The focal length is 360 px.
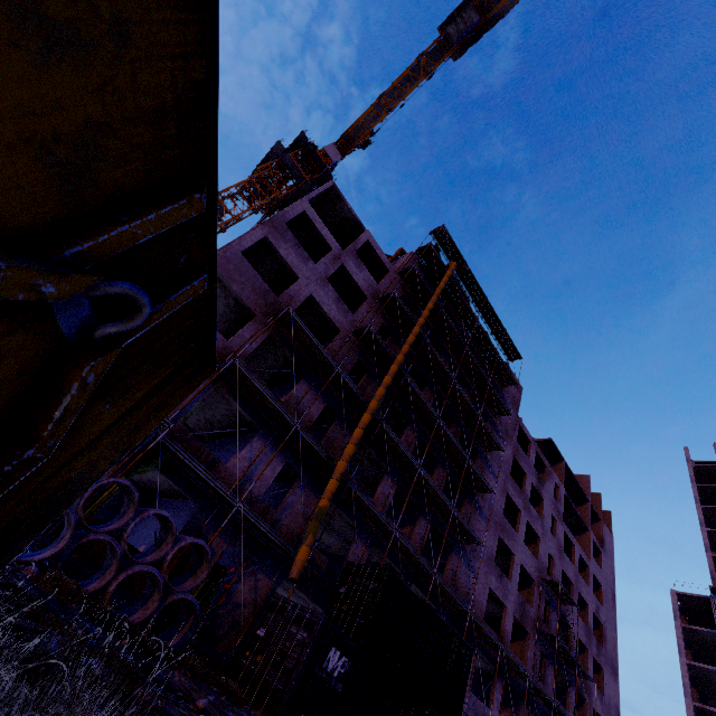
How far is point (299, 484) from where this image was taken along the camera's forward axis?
17.3m

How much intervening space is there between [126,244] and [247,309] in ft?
58.9

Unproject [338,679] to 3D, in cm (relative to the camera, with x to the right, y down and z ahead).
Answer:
(-59, 967, 1077)

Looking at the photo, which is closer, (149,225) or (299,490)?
(149,225)

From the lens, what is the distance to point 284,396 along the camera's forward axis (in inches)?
789

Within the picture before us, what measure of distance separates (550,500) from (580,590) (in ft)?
30.9

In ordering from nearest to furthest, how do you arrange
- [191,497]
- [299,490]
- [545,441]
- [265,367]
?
[191,497] < [299,490] < [265,367] < [545,441]

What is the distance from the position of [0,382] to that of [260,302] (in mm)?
18224

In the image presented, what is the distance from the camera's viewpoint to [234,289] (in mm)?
17531

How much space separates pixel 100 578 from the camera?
8328mm

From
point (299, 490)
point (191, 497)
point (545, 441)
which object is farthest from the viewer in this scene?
point (545, 441)

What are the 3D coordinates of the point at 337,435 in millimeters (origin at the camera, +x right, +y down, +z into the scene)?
(-1140, 4283, 19719)

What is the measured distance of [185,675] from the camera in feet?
25.6

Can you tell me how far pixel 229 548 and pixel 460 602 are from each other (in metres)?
13.5

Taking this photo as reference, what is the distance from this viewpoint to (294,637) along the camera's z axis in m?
10.5

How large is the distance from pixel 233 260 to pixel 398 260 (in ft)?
54.5

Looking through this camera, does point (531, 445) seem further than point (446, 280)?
Yes

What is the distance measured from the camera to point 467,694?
71.3 ft

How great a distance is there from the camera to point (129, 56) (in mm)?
729

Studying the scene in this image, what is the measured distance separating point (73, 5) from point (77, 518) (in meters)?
10.3

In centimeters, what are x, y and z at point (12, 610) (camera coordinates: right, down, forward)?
(-404, 295, 419)

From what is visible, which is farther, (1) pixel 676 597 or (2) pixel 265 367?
(1) pixel 676 597

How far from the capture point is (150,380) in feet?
4.78
